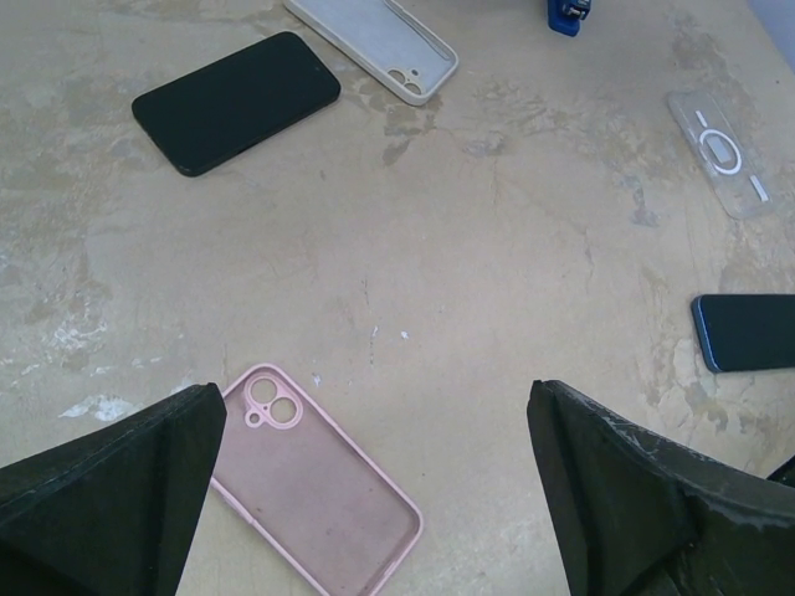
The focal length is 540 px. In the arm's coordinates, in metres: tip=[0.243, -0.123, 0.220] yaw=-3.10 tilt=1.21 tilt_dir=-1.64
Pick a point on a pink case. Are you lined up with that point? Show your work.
Pink case: pixel (297, 478)
Going straight down, the gripper lands at: (295, 457)
Error right in the image ≈ 0.002 m
Error up in the image ≈ -0.013 m
Image right, in the arm's axes = (cos(yaw), sin(yaw)) = (cos(-3.10), sin(-3.10)) = (-0.999, -0.042)
Image up, in the arm's axes = (-sin(yaw), cos(yaw)) = (0.042, -0.999)
Move = error right × image right + error up × image up = 0.002 × (-0.999, -0.042) + (-0.013) × (0.042, -0.999) = (-0.003, 0.013) m
Target = tip + move = (0.243, -0.123) + (-0.003, 0.013) = (0.240, -0.110) m
Length of the move = √((-0.003)² + 0.013²) = 0.013 m
Lined up (within 0.02 m)? 0.013 < 0.02, so yes
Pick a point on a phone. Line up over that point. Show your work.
Phone: pixel (234, 102)
Going straight down, the gripper lands at: (295, 457)
Error right in the image ≈ -0.066 m
Error up in the image ≈ 0.251 m
Image right, in the arm's axes = (cos(yaw), sin(yaw)) = (cos(-3.10), sin(-3.10)) = (-0.999, -0.042)
Image up, in the arm's axes = (-sin(yaw), cos(yaw)) = (0.042, -0.999)
Move = error right × image right + error up × image up = -0.066 × (-0.999, -0.042) + 0.251 × (0.042, -0.999) = (0.076, -0.248) m
Target = tip + move = (0.243, -0.123) + (0.076, -0.248) = (0.319, -0.371) m
Length of the move = √(0.076² + (-0.248)²) = 0.259 m
Lined up before moving (within 0.02 m)? 0.259 ≥ 0.02, so no
